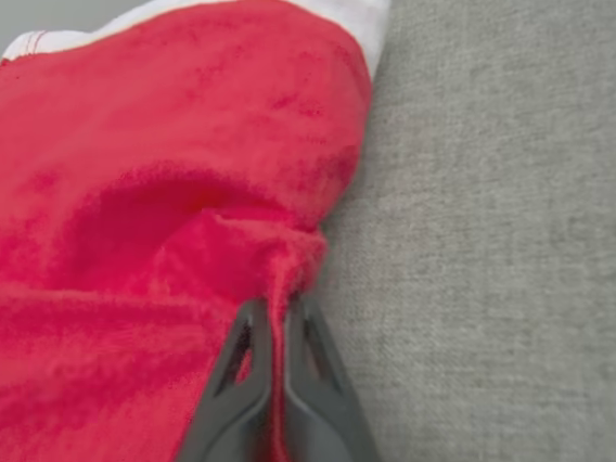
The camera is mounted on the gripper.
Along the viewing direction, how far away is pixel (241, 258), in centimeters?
Approximately 10.3 centimeters.

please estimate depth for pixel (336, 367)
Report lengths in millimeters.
Depth: 81 millimeters.

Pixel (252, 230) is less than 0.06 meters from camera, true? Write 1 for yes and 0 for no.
0

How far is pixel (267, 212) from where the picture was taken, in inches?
Pixel (267, 212) sits about 4.2 inches away.

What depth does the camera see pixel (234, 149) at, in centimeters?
Close to 11.0 centimeters.

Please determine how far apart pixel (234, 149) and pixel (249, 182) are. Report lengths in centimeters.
Roughly 1.0 centimeters.

